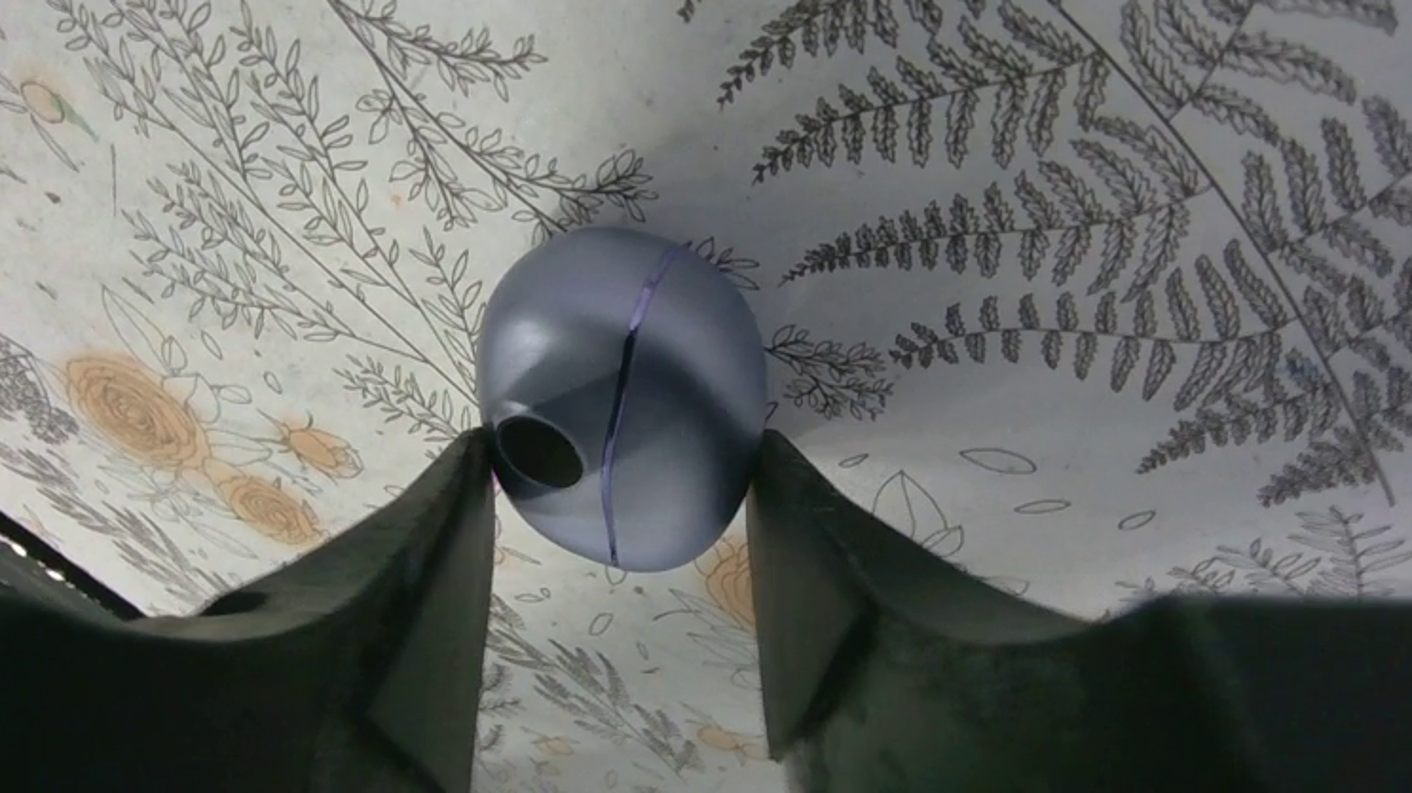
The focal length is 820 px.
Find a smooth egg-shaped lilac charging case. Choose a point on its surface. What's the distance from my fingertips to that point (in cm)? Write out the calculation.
Where the fingertips would meet: pixel (623, 448), depth: about 14.9 cm
Smooth egg-shaped lilac charging case: pixel (623, 351), depth: about 11.5 cm
Forward = object depth - fingertip depth = 11.5 - 14.9 = -3.4 cm
Right of the fingertips: about 0.0 cm
Down from the fingertips: about -1.8 cm
Straight-line distance = sqrt(forward^2 + right^2 + down^2) = sqrt((-3.4)^2 + 0.0^2 + (-1.8)^2) = 3.8 cm
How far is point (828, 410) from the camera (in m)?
0.14
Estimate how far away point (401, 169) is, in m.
0.14
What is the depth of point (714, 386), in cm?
12.0
